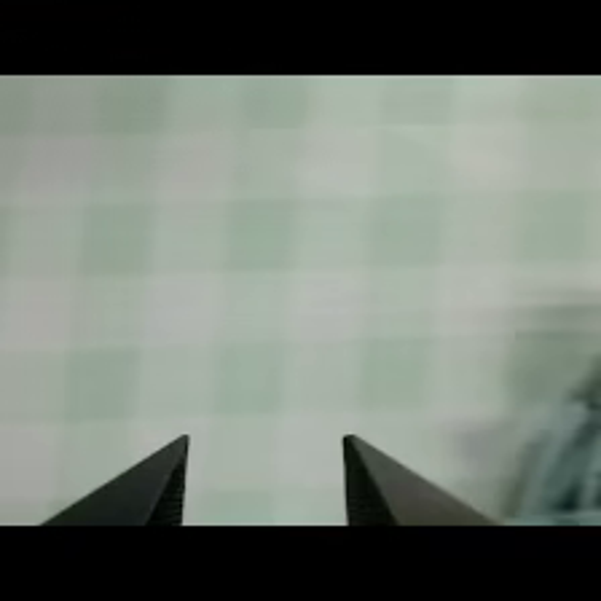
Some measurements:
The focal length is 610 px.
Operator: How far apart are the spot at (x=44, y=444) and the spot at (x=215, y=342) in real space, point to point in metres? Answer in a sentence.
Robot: The estimated distance from the spot at (x=215, y=342) to the spot at (x=44, y=444) is 0.109 m.
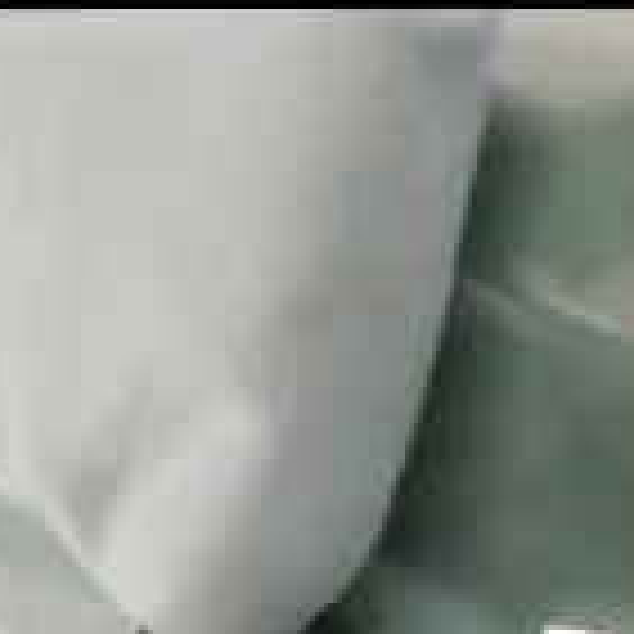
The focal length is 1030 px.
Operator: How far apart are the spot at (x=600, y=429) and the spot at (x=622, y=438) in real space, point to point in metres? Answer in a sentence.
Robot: The estimated distance from the spot at (x=622, y=438) to the spot at (x=600, y=429) is 0.003 m.
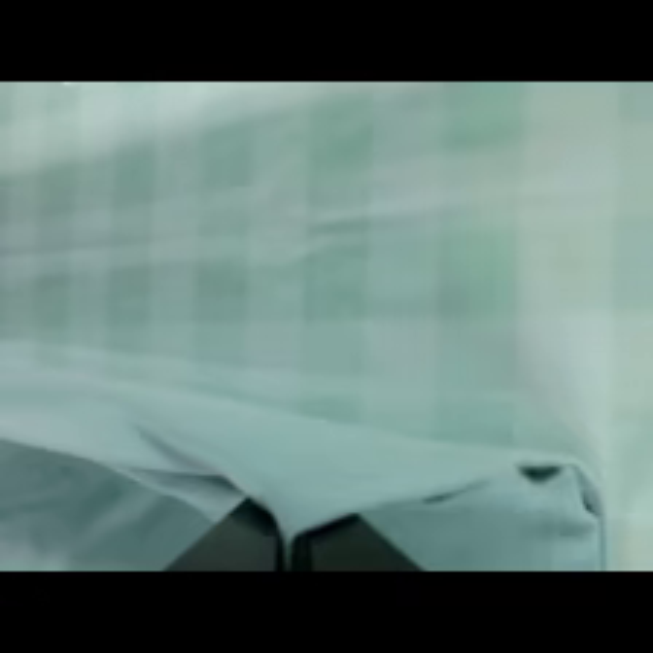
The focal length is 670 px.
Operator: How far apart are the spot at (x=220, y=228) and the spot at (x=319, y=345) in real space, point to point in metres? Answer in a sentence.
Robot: The estimated distance from the spot at (x=319, y=345) to the spot at (x=220, y=228) is 0.103 m.
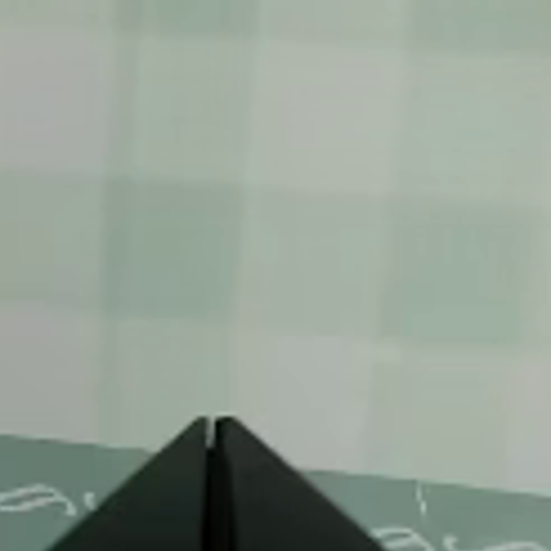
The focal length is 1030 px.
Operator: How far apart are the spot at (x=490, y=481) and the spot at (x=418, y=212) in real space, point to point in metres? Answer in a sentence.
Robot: The estimated distance from the spot at (x=418, y=212) to the spot at (x=490, y=481) is 0.081 m.
